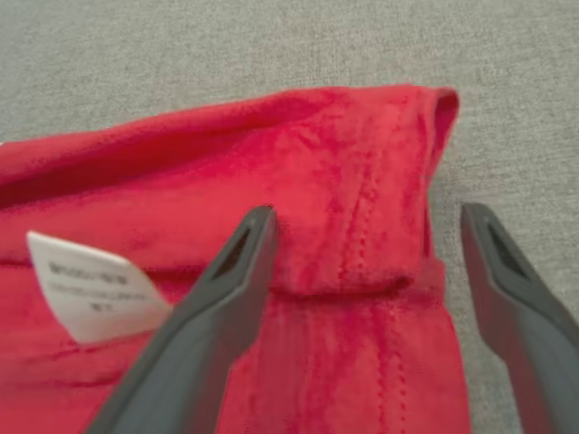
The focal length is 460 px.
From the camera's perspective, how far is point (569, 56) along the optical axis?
14.7 cm

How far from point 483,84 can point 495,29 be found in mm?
31

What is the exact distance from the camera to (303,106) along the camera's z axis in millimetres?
130

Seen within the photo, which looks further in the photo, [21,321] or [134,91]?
[134,91]

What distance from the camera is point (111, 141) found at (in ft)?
0.463

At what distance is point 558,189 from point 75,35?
218 millimetres

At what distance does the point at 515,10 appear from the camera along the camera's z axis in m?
0.166

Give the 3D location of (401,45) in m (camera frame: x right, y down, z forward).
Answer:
(0.043, -0.066, 0.169)

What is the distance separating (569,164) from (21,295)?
0.163m

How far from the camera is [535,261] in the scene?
115 mm

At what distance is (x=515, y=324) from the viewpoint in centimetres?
7.4

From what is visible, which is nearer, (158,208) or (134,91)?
(158,208)

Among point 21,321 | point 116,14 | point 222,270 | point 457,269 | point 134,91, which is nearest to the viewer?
point 222,270

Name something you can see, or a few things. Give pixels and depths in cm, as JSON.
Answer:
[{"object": "small white label", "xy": [96, 296], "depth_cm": 10.4}]

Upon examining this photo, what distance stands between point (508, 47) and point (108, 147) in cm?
14.0

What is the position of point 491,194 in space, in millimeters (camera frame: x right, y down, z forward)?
(59, -6, 128)

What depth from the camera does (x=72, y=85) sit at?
0.200m

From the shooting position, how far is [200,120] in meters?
0.136
